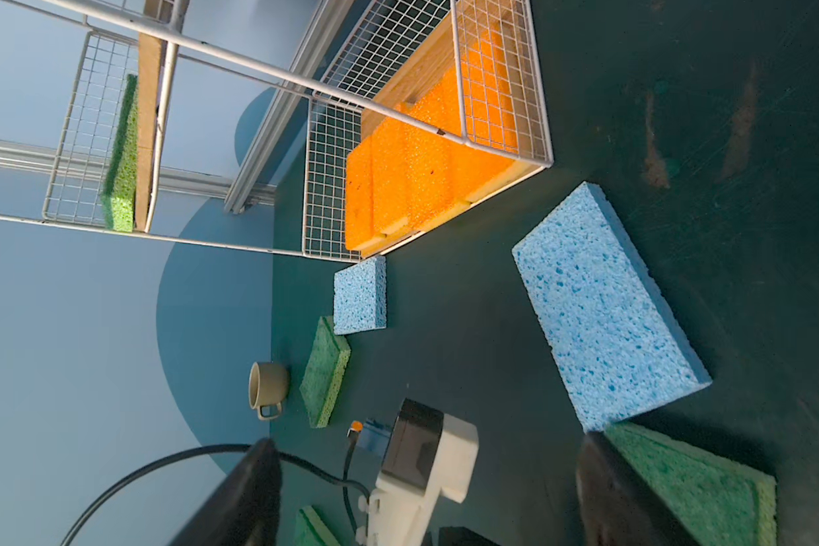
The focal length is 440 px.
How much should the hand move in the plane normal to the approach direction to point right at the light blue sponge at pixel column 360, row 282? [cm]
left: 6.9 / down: 21.3

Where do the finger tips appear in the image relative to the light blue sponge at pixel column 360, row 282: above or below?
below

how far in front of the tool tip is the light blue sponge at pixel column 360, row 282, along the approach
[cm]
37.5

